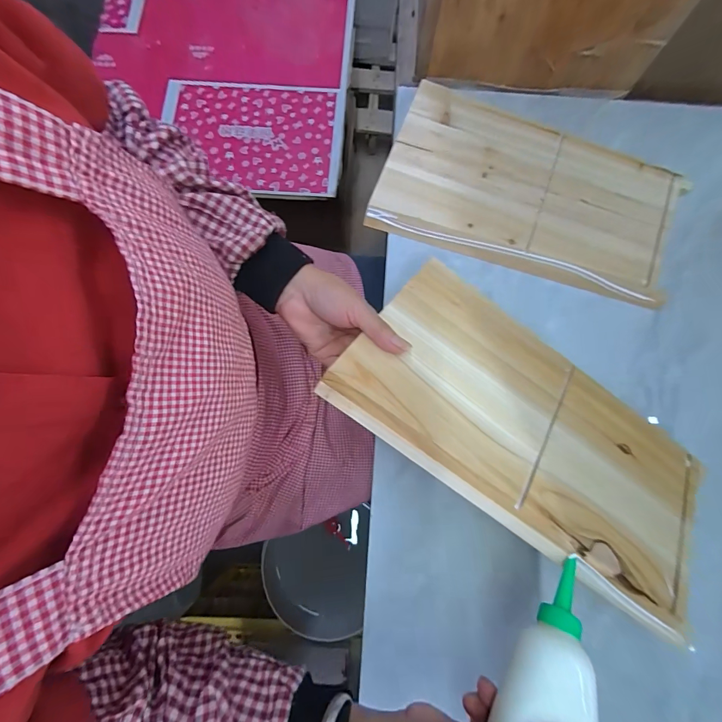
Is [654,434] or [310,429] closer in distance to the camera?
[654,434]

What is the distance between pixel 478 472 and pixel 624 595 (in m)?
0.155

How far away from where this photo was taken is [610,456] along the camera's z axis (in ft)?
1.134

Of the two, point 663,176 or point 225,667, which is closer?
point 225,667

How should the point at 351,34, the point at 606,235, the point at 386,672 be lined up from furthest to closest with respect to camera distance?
the point at 351,34 → the point at 606,235 → the point at 386,672

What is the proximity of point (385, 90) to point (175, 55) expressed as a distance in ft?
2.182

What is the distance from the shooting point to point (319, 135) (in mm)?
807

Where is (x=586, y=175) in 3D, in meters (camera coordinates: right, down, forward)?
(0.288, -0.237, 0.449)

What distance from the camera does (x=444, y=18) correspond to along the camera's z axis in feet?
1.395

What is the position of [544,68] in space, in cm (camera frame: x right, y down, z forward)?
(24.7, -39.3, 47.4)

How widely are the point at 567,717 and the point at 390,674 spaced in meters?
0.172

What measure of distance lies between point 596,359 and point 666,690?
343 mm

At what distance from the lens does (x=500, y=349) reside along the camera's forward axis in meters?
0.377

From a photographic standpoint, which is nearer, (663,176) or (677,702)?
(677,702)

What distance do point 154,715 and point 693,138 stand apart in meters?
0.832

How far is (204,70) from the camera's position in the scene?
0.840m

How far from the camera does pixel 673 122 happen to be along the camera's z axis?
18.73 inches

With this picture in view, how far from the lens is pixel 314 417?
1.614 feet

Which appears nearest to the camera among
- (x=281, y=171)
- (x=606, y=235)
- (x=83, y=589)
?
(x=83, y=589)

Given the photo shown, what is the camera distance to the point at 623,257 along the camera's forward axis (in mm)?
423

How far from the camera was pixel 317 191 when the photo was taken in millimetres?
770

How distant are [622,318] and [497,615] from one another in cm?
36.2

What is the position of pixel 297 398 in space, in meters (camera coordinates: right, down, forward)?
(-0.087, 0.051, 0.481)
